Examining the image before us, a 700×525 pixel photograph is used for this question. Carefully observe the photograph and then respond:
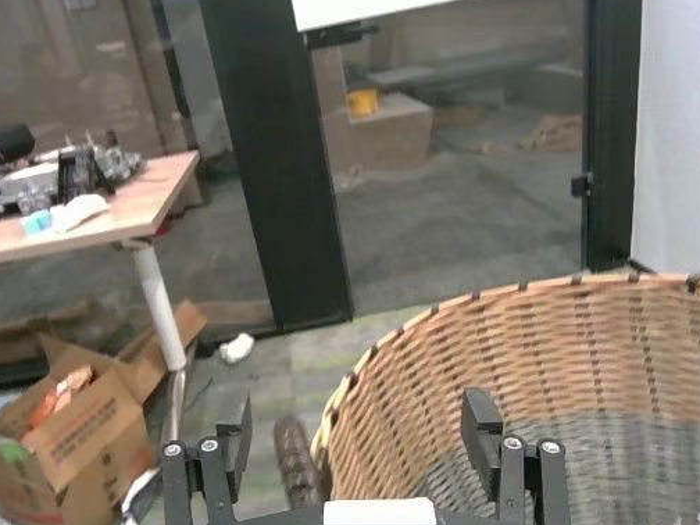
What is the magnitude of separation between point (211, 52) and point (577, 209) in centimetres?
137.8

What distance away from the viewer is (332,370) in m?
1.77

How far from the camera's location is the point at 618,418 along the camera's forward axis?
0.43 metres

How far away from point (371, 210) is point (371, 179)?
0.361 feet

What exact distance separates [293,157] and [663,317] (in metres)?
1.46

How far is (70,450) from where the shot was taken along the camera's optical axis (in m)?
1.19

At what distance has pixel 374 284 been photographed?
2.02m

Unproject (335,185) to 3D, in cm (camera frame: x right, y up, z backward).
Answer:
(-5.1, 26.1, -184.3)

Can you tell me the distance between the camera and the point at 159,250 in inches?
72.04

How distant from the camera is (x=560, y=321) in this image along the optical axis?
1.436ft

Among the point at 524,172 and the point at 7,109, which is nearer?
the point at 7,109

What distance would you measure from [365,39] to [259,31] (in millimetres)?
327

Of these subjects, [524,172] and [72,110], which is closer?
[72,110]

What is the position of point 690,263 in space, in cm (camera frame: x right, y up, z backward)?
(105.9, -0.1, -173.8)

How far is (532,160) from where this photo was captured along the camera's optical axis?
1915 mm

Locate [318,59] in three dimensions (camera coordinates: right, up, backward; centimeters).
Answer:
(-9.7, 62.8, -165.9)

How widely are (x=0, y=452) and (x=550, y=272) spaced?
72.16 inches

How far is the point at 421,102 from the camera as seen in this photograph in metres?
1.77

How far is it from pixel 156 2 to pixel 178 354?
103.0 centimetres

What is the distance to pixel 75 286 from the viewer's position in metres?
1.93
